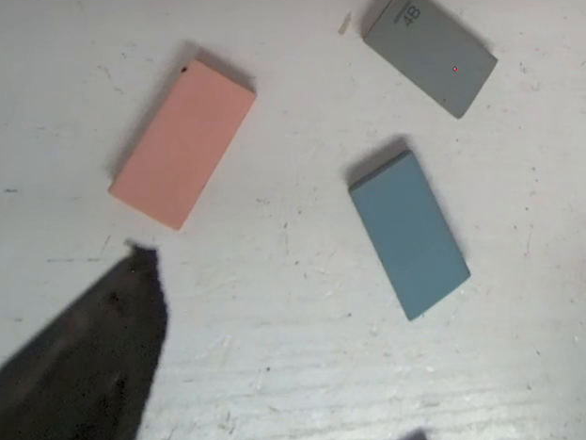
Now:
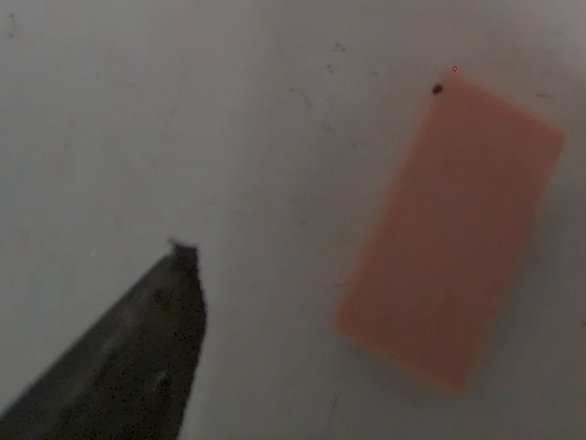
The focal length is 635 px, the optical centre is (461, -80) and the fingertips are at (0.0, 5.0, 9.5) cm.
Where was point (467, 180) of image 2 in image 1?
[195, 119]
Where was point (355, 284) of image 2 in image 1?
[124, 174]
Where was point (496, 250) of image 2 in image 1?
[206, 156]
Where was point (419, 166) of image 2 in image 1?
[168, 110]
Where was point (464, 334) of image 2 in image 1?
[183, 199]
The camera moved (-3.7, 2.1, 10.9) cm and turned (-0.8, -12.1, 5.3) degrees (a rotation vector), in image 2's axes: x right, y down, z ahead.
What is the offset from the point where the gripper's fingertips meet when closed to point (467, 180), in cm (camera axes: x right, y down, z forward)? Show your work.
Match in image 1: (195, 119)
Lens distortion: small
Corrected for the turn = (195, 119) rotated by (0.8, 12.1, -5.3) degrees = (360, 114)
Disparity in x = 360 - 467 = -107 px
Pixels from centre = 360 - 461 = -101 px
Depth = (focal length * move right - pixels from centre * move ahead) / disparity = (635 * (-3.7) - (-101) * 10.9) / (-107) = (-2349.5 - (-1100.9)) / (-107) = -1248.6 / (-107) = 11.7 cm
Right of the camera ~ 0.1 cm
Down from the camera ~ 4.5 cm
From the fingertips = (right, down, depth) - fingertips = (0.1, 4.5, 11.7) - (0.0, 5.0, 9.5) = (0.1, -0.5, 2.2) cm
Would the fingertips close on that exact spot? no
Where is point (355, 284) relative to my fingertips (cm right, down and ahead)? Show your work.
Match in image 1: (124, 174)
Lens distortion: small
Corrected for the turn = (124, 174) rotated by (0.8, 12.1, -5.3) degrees = (303, 166)
Disparity in y = 166 - 284 = -118 px
Pixels from centre = 166 - (-80) = 246 px
Depth = (focal length * move down - pixels from centre * move ahead) / disparity = (635 * 2.1 - 246 * 10.9) / (-118) = (1333.5 - 2681.4) / (-118) = -1347.9 / (-118) = 11.4 cm
Right of the camera ~ -1.9 cm
Down from the camera ~ 6.1 cm
From the fingertips = (right, down, depth) - fingertips = (-1.9, 6.1, 11.4) - (0.0, 5.0, 9.5) = (-1.9, 1.1, 1.9) cm
Would the fingertips close on that exact spot? maybe
